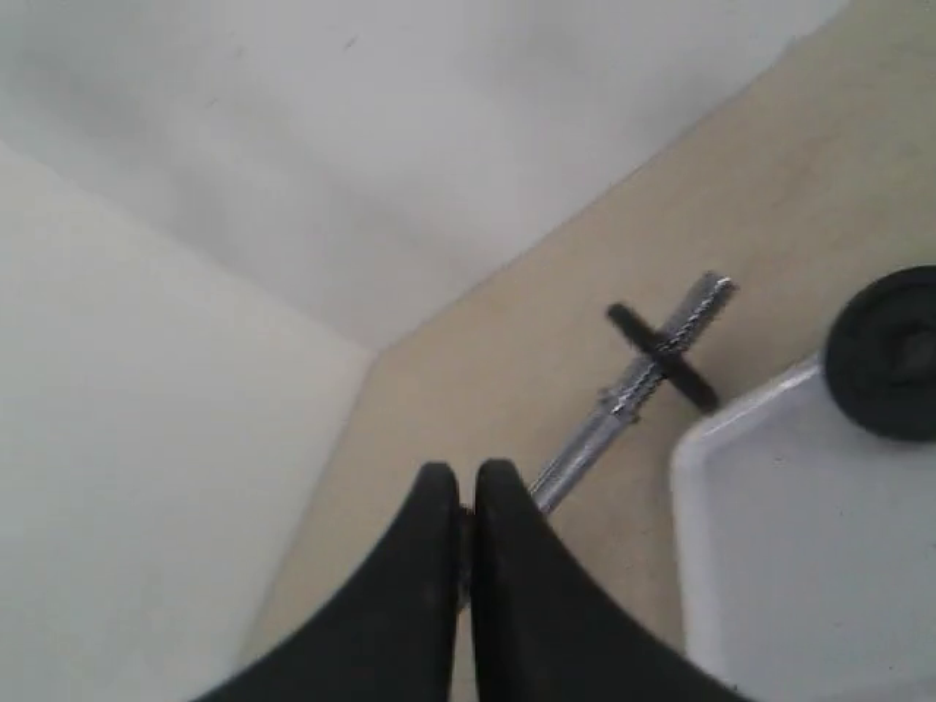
Relative distance to fingertips: is the white tray at x=790, y=555 or the dumbbell bar at x=614, y=413 closer?
Answer:
the white tray
Whether the black plate at x=889, y=351 is to the gripper's right. Write 1 for yes and 0 for no.
Answer:
1
How much further along its pointing direction must the tool tip go to reach the level of the black plate at x=889, y=351? Roughly is fine.
Answer:
~24 cm
